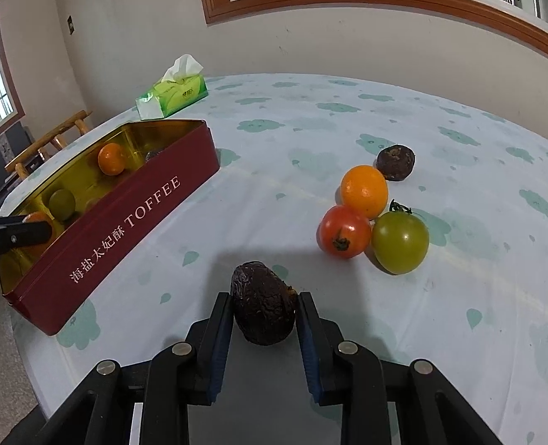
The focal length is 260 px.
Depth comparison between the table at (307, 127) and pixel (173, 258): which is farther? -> The table at (307, 127)
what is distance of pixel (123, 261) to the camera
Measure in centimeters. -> 17.4 cm
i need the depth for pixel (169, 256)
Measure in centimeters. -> 17.3 cm
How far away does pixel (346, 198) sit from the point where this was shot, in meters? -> 0.168 m
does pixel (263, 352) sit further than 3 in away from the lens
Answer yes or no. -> Yes
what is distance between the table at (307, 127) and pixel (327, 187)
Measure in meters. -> 0.134 m
